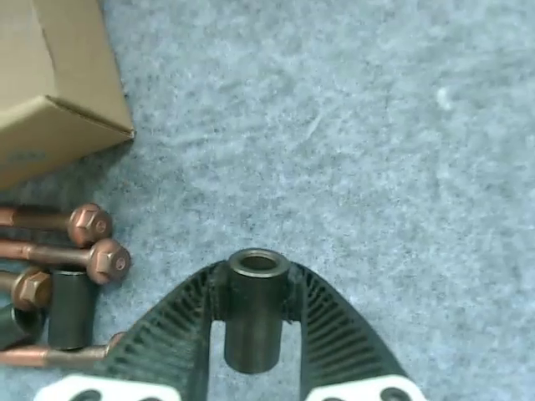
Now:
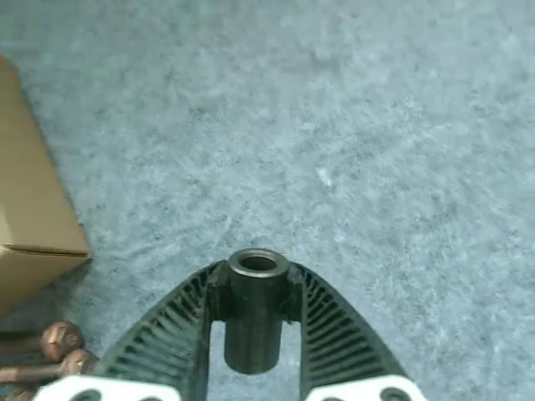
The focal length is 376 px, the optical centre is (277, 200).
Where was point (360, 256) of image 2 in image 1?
[461, 199]
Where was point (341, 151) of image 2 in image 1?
[471, 71]
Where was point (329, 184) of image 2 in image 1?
[447, 107]
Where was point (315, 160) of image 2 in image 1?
[435, 76]
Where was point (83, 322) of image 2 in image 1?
[114, 210]
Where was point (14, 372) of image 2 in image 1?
[29, 249]
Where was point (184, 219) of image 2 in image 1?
[254, 114]
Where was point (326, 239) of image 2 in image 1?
[425, 171]
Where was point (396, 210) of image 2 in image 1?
[520, 155]
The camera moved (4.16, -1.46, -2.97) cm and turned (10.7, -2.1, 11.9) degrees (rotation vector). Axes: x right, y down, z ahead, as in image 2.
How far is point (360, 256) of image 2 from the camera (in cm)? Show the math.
In image 1: (461, 199)
Lens distortion: small
Corrected for the turn = (461, 199) rotated by (-10.7, 2.1, -11.9) degrees = (483, 229)
Parallax in x = 483 − 360 = 123 px
Pixels from centre = 483 − 277 = 206 px
Depth = (focal length × move right − pixels from centre × move ahead) / parallax = (376 × 4.16 − 206 × (-2.97)) / 123 = (1564.16 − (-611.82)) / 123 = 2175.98 / 123 = 17.7 cm
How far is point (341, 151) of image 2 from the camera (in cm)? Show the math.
In image 1: (471, 71)
Lens distortion: small
Corrected for the turn = (471, 71) rotated by (-10.7, 2.1, -11.9) degrees = (455, 107)
Parallax in x = 455 − 341 = 114 px
Pixels from centre = 455 − 277 = 178 px
Depth = (focal length × move right − pixels from centre × move ahead) / parallax = (376 × 4.16 − 178 × (-2.97)) / 114 = (1564.16 − (-528.66)) / 114 = 2092.82 / 114 = 18.4 cm
